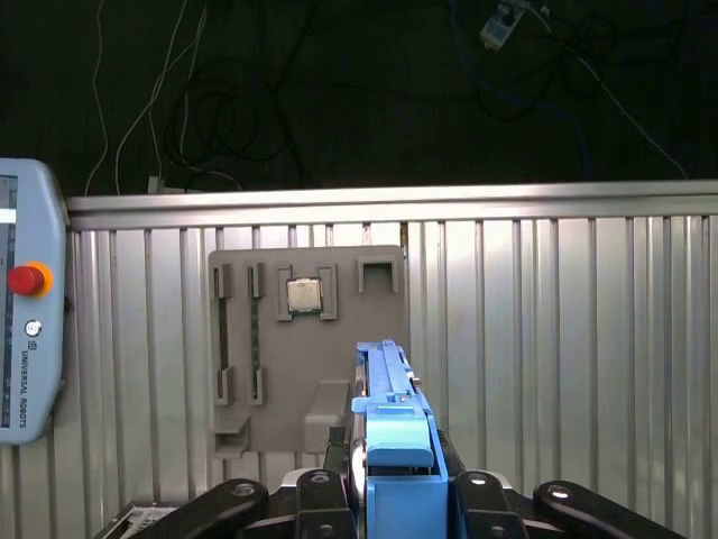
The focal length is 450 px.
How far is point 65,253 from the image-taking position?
48.4 cm

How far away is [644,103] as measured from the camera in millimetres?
1296

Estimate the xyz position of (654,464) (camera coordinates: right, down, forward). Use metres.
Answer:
(0.320, 0.204, 0.475)

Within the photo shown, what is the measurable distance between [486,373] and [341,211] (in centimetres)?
23.4

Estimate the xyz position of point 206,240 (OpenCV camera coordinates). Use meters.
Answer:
(-0.165, -0.038, 0.482)

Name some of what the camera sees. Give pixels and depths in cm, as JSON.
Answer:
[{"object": "teach pendant", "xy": [24, 348], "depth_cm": 45.1}, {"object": "disk", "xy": [392, 393], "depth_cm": 15.2}, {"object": "chip", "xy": [305, 294], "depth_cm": 45.9}, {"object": "grey fixture plate", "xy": [291, 372], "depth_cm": 47.0}, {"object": "ribbed metal table", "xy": [561, 337], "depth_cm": 47.5}]

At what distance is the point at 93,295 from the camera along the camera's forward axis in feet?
1.594

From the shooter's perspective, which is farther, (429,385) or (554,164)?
(554,164)

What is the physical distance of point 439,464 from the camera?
4.67 inches

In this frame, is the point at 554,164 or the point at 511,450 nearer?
the point at 511,450

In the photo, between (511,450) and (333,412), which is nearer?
(333,412)

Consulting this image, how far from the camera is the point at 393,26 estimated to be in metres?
1.302

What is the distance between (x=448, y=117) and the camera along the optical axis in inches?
51.45

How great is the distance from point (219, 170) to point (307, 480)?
1334 millimetres

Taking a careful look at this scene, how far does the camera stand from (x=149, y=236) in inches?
19.13

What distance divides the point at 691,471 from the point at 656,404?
0.081 meters

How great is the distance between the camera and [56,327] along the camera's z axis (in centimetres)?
45.4

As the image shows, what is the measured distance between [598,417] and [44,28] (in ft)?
5.711
